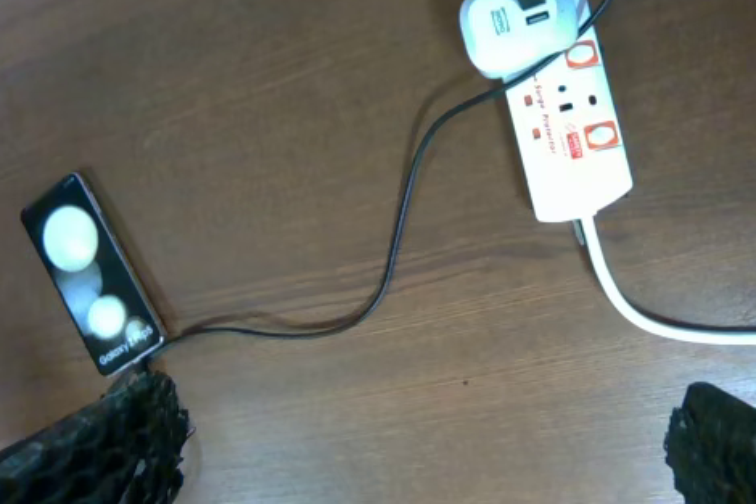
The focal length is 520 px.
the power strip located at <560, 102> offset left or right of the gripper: right: 81 mm
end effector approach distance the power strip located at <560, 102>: 267 mm
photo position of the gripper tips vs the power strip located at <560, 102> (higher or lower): lower
